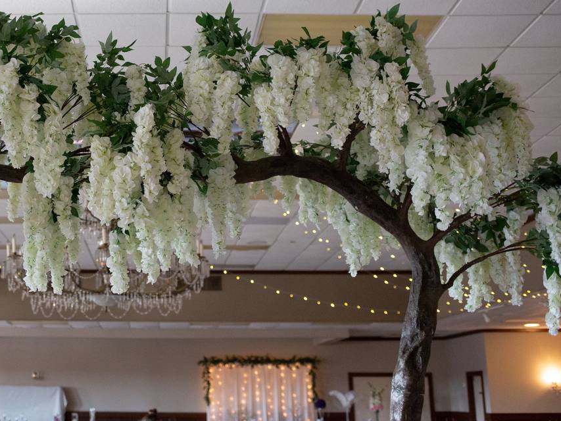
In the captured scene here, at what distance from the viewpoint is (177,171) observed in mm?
2731

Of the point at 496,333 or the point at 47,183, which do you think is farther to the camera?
the point at 496,333

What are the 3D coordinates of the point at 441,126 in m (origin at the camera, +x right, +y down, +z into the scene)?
(0.66, -0.35, 2.97)

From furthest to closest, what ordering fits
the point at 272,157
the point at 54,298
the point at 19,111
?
the point at 54,298 → the point at 272,157 → the point at 19,111

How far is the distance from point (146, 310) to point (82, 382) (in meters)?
3.96

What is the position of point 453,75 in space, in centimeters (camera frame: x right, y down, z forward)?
(126, -98, 525)

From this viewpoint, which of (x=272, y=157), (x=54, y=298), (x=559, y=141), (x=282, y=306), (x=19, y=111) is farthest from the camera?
(x=282, y=306)

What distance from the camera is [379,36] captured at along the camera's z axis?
2.97 m

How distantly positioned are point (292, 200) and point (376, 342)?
513 inches

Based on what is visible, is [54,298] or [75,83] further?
[54,298]

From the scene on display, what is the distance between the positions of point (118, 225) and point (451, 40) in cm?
284

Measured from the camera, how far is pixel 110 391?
1529cm

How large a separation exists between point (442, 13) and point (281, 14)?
0.98 metres

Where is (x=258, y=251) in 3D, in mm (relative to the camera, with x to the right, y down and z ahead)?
(-344, 652, 11436)

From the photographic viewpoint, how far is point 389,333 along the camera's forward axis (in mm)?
14960

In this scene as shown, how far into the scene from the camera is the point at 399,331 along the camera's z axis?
1455 centimetres

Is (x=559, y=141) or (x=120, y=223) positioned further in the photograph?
(x=559, y=141)

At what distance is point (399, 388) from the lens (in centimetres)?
311

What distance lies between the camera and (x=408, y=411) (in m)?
3.06

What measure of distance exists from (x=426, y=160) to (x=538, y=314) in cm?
968

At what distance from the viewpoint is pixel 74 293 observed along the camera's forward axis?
830 centimetres

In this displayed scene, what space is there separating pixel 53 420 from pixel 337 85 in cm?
1380

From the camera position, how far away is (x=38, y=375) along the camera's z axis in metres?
15.3
